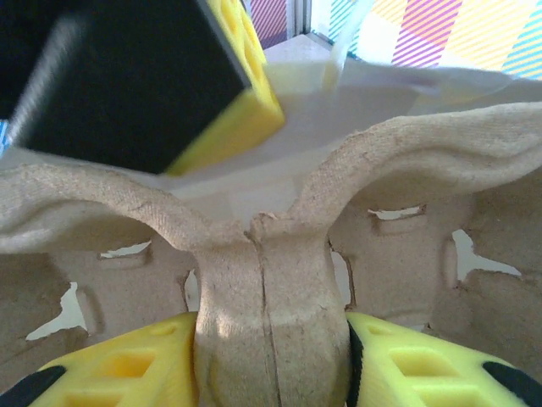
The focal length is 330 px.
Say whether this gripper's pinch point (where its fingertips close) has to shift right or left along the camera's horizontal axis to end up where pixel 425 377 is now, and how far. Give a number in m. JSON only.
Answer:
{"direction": "right", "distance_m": 0.027}

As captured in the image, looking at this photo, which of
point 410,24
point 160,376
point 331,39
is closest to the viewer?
point 160,376

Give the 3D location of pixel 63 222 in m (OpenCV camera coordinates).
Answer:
(-0.045, 0.004, 0.074)

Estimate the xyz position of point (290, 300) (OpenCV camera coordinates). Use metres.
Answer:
(0.005, 0.021, 0.071)

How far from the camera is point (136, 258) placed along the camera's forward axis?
3.97 inches

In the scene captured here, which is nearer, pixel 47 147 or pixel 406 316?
pixel 47 147

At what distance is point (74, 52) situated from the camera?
59 millimetres

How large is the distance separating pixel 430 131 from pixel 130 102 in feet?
0.203

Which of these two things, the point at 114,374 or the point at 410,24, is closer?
the point at 114,374

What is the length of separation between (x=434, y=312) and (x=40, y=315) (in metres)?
0.124

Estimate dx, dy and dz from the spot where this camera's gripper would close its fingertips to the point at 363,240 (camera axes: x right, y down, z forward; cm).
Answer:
(2.8, -2.4, 0.8)

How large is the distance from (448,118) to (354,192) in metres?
0.024

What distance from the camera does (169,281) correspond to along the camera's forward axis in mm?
102

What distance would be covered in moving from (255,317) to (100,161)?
2.00 inches

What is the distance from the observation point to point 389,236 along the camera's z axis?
10.1 cm

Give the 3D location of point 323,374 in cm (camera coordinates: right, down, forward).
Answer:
(1.2, 3.7, 7.1)

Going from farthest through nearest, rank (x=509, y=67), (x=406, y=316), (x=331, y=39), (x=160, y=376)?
(x=331, y=39) > (x=509, y=67) > (x=406, y=316) > (x=160, y=376)

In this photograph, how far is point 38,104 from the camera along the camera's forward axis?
66mm

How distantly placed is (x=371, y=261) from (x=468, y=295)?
0.035m

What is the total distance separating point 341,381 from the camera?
7.4 centimetres

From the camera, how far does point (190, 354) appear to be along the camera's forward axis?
0.076 meters

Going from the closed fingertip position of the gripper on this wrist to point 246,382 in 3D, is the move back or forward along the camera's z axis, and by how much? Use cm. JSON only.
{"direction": "back", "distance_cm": 2.2}

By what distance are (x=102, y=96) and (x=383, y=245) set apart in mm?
84

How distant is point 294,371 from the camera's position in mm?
70

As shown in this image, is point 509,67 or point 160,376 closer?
point 160,376

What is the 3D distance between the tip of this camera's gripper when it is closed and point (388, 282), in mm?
39

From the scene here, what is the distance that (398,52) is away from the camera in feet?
1.884
